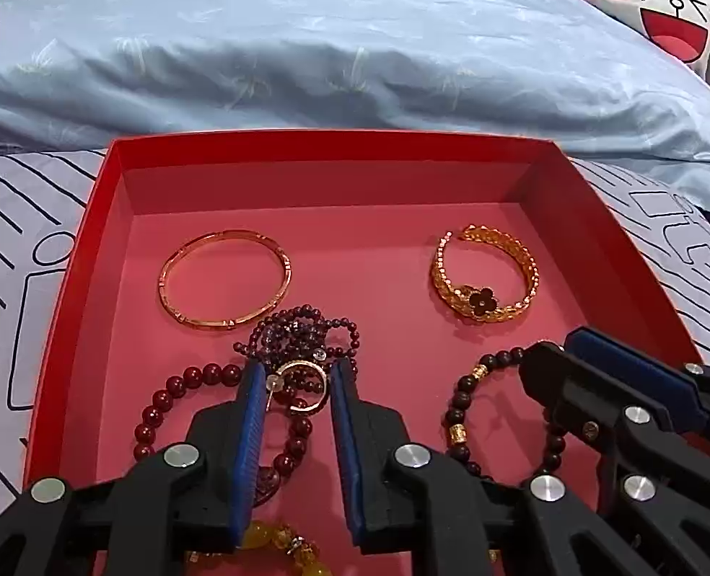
How far from the camera would you say the spot at (325, 554) is?
Answer: Roughly 13.2 centimeters.
So how far is the spot at (300, 212) from the spot at (64, 107)?
Answer: Best guess: 23.5 centimeters.
For this image, is the spot at (610, 133) less than 20 centimeters away from the camera? (Y/N)
Answer: N
Work out how far the spot at (64, 107) is from the camera's viewpoint.
Answer: Depth: 28.0 centimeters.
Depth to the spot at (133, 544), please.
Answer: Maybe 5.2 centimeters.
I'm trying to figure out if the spot at (300, 212) or the spot at (180, 60) is closer to the camera. Which?
Answer: The spot at (300, 212) sits closer.
Distance of the spot at (71, 52) from the lens?
Answer: It's about 26.2 centimeters away.
